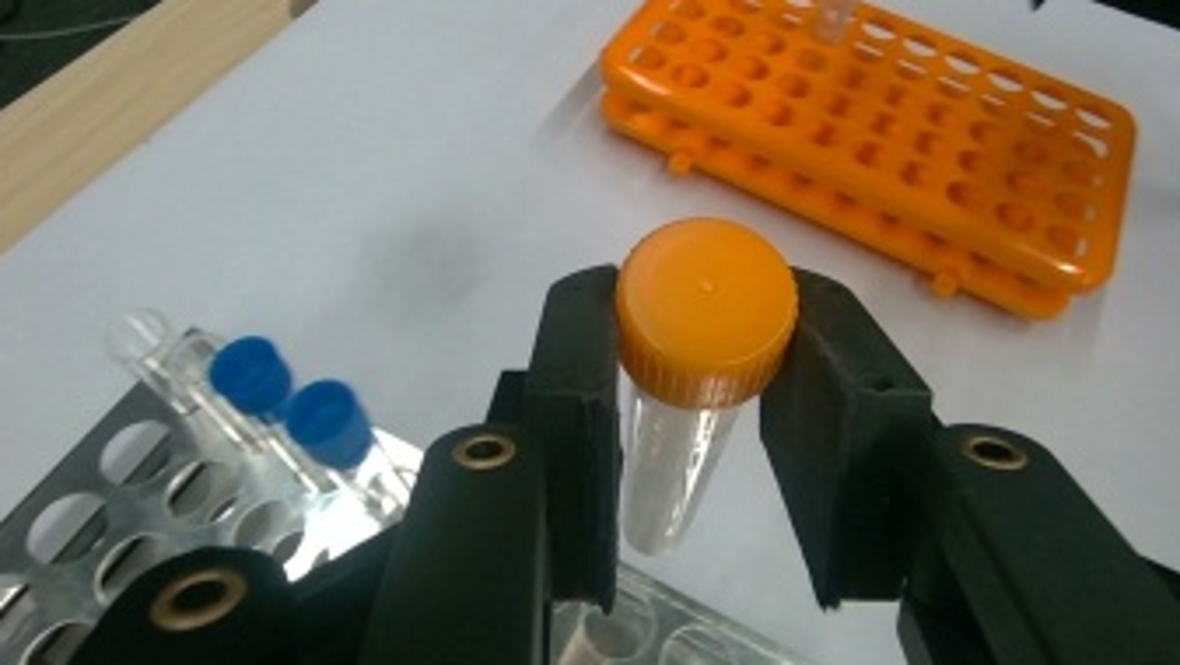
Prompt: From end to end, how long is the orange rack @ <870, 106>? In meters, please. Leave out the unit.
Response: 0.242

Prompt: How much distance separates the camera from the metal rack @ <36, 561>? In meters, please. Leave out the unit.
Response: 0.194

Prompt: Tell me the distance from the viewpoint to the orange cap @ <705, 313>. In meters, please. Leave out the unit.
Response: 0.092

